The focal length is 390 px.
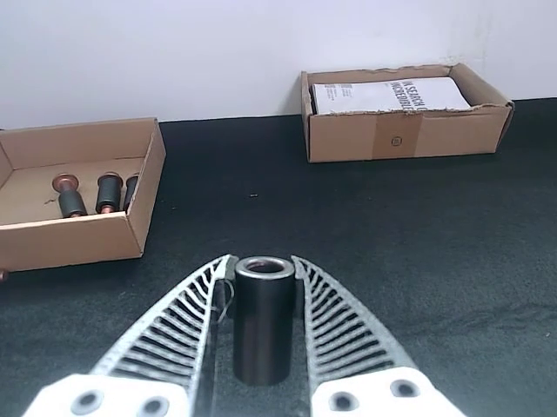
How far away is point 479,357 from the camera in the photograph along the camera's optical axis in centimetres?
22.6

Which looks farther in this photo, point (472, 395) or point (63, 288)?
point (63, 288)

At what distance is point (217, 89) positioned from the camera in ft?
1.515

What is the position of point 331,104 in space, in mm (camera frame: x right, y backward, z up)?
(57, -410, 101)

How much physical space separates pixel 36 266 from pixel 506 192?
0.385 meters

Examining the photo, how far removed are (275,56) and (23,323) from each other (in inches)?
13.55

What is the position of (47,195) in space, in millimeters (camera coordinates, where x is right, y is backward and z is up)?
(-215, -373, 6)

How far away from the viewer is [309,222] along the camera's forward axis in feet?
1.082

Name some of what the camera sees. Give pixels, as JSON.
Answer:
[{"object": "upright dark sleeve", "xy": [263, 322]}]

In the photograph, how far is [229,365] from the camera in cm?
22.8

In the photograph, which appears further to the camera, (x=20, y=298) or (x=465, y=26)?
(x=465, y=26)

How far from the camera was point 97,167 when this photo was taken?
15.97 inches

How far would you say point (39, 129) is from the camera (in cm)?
38.9

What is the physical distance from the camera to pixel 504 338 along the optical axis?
23.4 cm

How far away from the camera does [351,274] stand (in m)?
0.282

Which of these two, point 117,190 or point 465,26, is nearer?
point 117,190

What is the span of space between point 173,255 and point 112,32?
260 mm

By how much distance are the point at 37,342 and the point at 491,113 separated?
1.346 feet
